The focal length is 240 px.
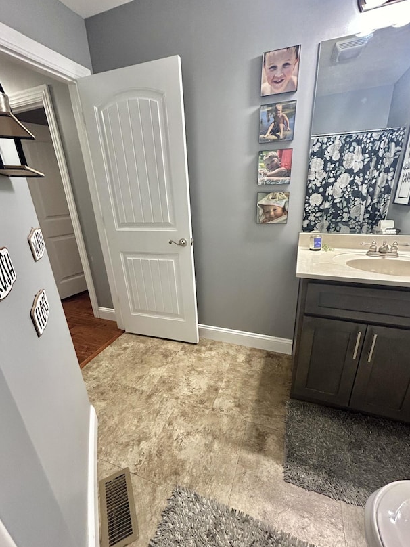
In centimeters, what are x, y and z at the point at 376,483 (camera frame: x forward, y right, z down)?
(108, 80, 98)

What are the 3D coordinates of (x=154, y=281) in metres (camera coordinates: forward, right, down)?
(2.04, -0.44, 0.08)

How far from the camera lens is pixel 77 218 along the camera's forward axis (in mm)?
2235

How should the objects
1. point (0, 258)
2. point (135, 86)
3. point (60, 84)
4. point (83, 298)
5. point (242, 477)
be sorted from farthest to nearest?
point (83, 298) → point (60, 84) → point (135, 86) → point (242, 477) → point (0, 258)

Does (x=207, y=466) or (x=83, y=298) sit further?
(x=83, y=298)

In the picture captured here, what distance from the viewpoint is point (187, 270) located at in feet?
6.22

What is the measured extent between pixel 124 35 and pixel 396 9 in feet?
5.26

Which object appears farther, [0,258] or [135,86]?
[135,86]

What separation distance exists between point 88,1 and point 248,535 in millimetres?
3001

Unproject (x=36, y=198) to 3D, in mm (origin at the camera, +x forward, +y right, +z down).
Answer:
(2717, -1933, -860)

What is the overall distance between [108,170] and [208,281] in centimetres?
116

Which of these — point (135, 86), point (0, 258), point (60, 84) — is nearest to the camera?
point (0, 258)

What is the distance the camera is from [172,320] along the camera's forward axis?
6.95ft

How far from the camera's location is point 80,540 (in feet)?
2.67

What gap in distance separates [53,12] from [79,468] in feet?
8.26

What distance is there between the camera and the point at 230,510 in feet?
3.31

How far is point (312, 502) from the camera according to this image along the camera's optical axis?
1.04m

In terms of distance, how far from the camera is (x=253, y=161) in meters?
1.61

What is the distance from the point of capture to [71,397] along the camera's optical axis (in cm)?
102

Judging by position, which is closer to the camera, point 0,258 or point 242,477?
point 0,258

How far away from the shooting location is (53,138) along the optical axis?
6.68ft

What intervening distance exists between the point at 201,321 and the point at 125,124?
1.66 m

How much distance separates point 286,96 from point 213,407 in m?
1.99
